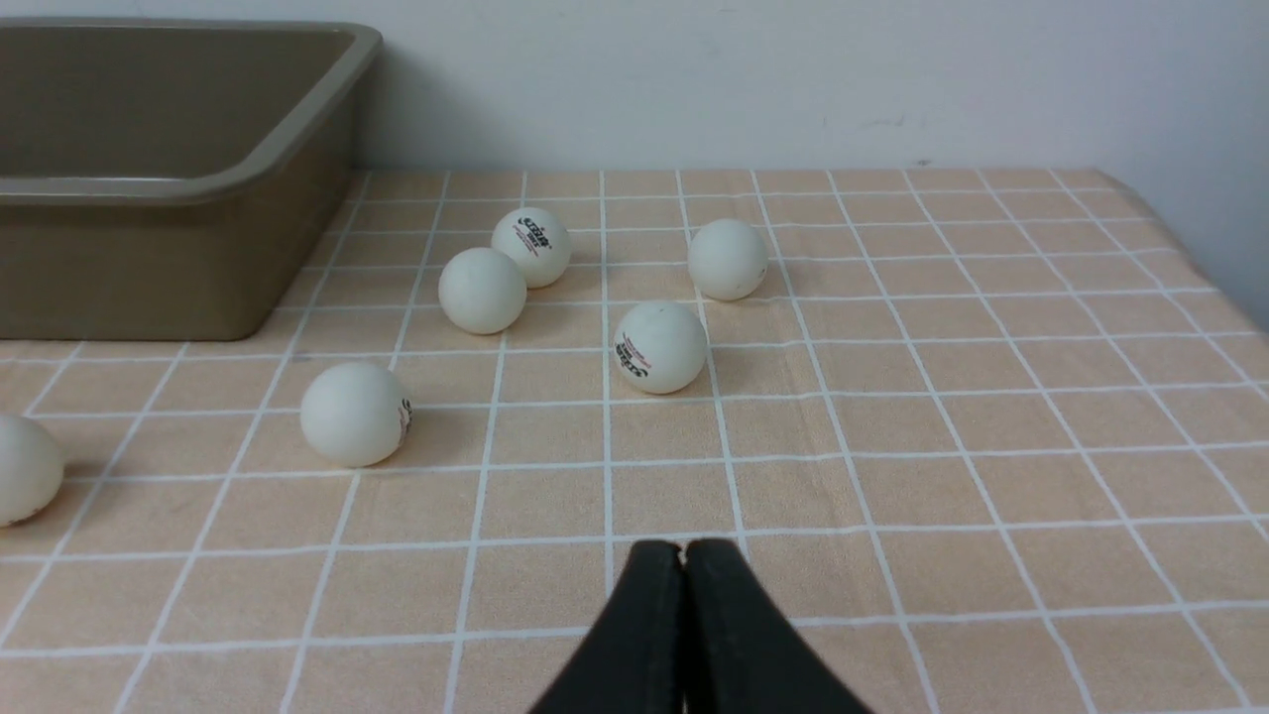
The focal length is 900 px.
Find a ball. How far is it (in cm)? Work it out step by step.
Position in the image: (658, 338)
Endpoints: (627, 379), (693, 313)
Size in the image = sqrt((693 - 627)^2 + (379 - 313)^2) = 93 px
True size ≈ 3.9 cm
Distance = focal length * true size / size in the image = 900 * 3.9 / 93 = 37.7 cm
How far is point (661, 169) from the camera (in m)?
0.577
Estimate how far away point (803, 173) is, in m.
0.574
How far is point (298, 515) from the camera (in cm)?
32.9
